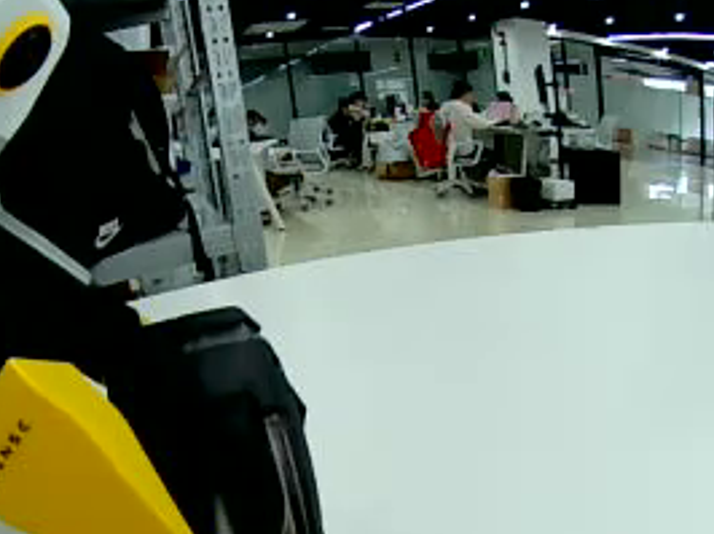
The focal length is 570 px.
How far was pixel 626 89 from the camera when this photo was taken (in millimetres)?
5745

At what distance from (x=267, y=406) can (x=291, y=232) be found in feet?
13.07

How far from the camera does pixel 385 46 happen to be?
6.19 m

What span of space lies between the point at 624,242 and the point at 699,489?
414 millimetres

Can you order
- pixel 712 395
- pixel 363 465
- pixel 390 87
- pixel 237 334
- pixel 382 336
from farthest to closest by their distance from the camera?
pixel 390 87, pixel 382 336, pixel 712 395, pixel 363 465, pixel 237 334

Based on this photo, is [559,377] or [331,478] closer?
[331,478]

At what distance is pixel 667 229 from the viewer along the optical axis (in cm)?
63.3

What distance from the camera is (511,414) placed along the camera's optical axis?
24.8 centimetres

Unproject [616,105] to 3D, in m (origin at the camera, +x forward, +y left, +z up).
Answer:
(5.752, -2.874, 1.950)

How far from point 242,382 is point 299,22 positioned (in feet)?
21.54

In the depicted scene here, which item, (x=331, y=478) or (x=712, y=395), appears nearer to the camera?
(x=331, y=478)

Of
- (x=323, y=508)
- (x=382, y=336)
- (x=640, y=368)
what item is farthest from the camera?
(x=382, y=336)

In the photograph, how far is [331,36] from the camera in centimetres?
613.9

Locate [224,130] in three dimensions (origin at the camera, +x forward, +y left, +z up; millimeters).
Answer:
(915, 210, 235)

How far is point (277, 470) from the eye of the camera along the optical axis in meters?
0.12

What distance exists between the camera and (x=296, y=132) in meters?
5.55

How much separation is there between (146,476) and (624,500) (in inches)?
6.90

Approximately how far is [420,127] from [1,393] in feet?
18.20

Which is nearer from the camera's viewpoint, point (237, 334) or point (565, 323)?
point (237, 334)

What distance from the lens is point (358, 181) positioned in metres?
5.96

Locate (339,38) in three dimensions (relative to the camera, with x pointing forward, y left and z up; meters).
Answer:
(6.151, 0.114, 2.637)

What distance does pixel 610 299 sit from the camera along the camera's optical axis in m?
0.39

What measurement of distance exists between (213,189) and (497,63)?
5367mm
